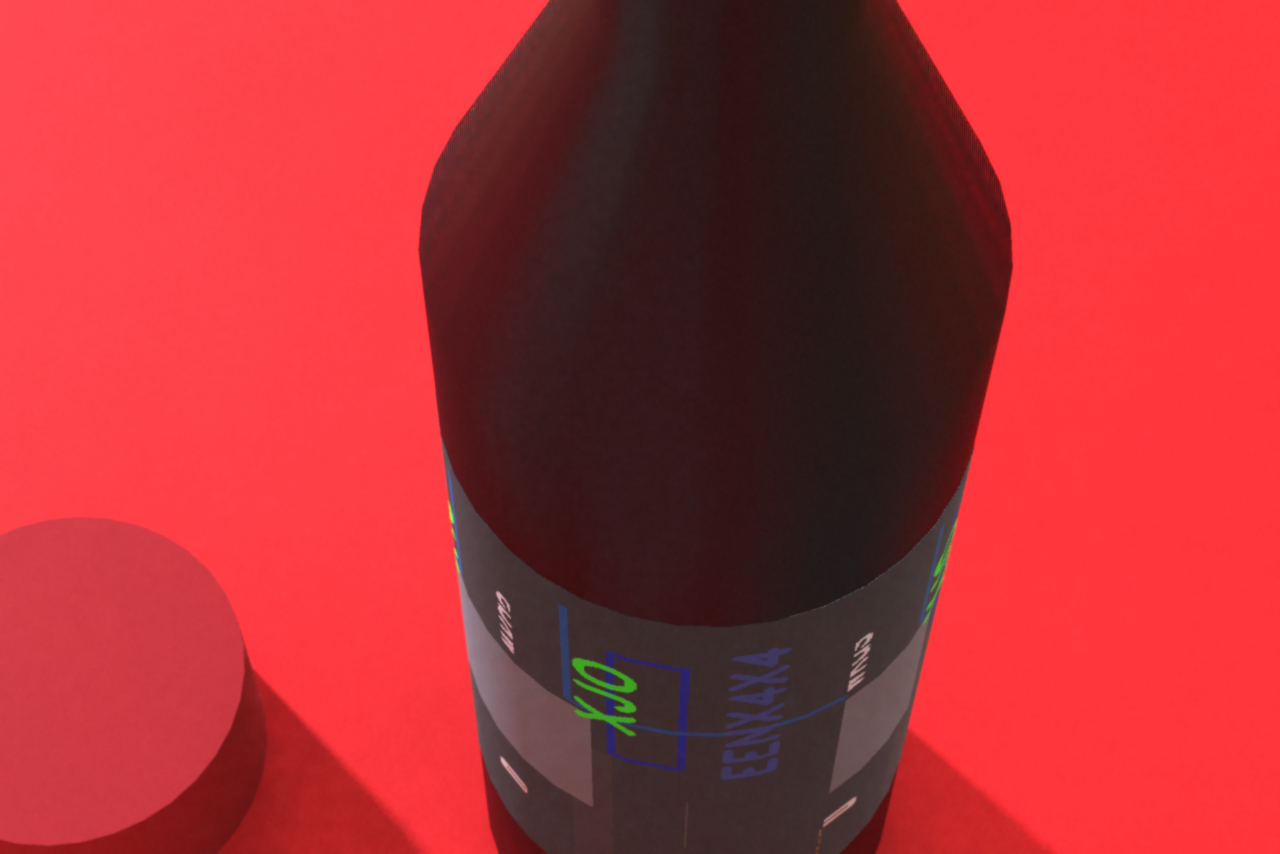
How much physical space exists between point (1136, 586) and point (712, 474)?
224mm

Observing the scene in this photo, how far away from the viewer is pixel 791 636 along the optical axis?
0.354 metres

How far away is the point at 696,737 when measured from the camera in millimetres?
381

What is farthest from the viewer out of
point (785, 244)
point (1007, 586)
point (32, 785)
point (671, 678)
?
point (1007, 586)

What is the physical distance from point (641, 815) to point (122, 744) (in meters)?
0.106

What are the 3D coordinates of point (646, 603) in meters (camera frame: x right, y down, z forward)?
(0.001, 0.023, 0.344)

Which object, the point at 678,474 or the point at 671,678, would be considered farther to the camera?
the point at 671,678

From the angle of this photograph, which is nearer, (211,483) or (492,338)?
(492,338)

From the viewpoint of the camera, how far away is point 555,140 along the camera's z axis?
0.980ft

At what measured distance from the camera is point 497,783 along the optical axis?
449 mm

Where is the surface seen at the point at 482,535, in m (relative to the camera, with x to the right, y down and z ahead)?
(-0.022, 0.015, 0.360)

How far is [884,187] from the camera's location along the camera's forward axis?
299 millimetres

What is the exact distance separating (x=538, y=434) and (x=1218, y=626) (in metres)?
0.235

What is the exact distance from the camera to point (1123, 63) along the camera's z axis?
0.582m

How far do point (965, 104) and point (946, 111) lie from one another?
26.7 cm

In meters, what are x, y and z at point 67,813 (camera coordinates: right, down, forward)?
(-0.100, 0.067, 0.458)

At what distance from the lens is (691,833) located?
41.4 cm

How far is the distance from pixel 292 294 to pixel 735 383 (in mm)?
260

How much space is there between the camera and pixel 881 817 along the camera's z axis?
0.465 metres

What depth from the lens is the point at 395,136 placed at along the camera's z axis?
571mm

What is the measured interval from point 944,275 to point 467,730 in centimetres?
21.5

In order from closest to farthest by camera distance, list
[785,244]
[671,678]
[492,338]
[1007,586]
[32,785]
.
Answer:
[785,244], [492,338], [671,678], [32,785], [1007,586]
